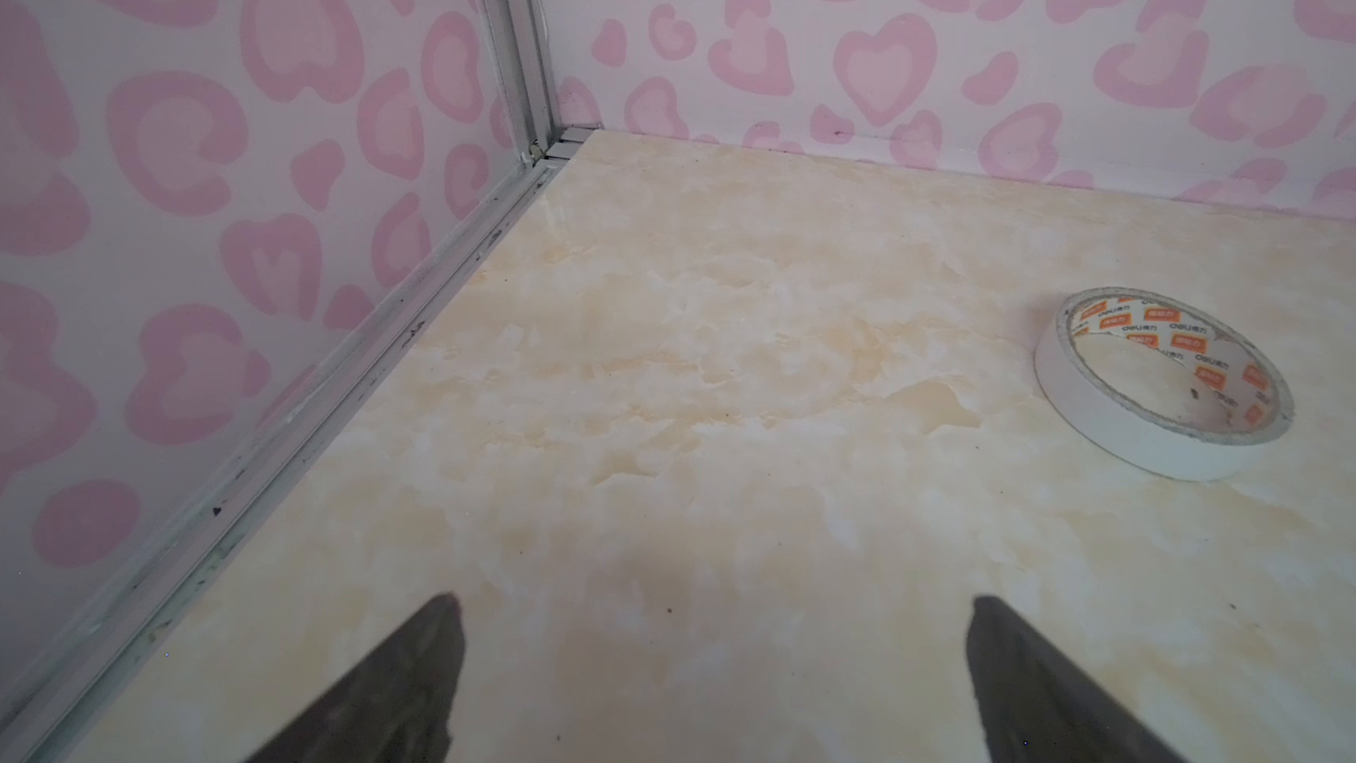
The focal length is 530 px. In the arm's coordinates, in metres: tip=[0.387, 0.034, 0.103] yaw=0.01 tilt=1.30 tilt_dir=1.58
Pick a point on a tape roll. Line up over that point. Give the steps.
Tape roll: at (1181, 451)
Going straight down, the gripper lands at: (701, 758)
Error right in the image ≈ 0.196 m
Error up in the image ≈ 0.089 m
Image right, in the arm's axes = (cos(yaw), sin(yaw)) = (cos(0.01), sin(0.01)) = (1.000, 0.010)
Image up, in the arm's axes = (-sin(yaw), cos(yaw)) = (-0.010, 1.000)
Move = error right × image right + error up × image up = 0.196 × (1.000, 0.010) + 0.089 × (-0.010, 1.000) = (0.195, 0.091) m
Target = tip + move = (0.387, 0.034) + (0.195, 0.091) = (0.582, 0.125) m
Length of the move = √(0.195² + 0.091²) = 0.215 m
Lined up before the move (within 0.02 m)? 0.215 ≥ 0.02, so no
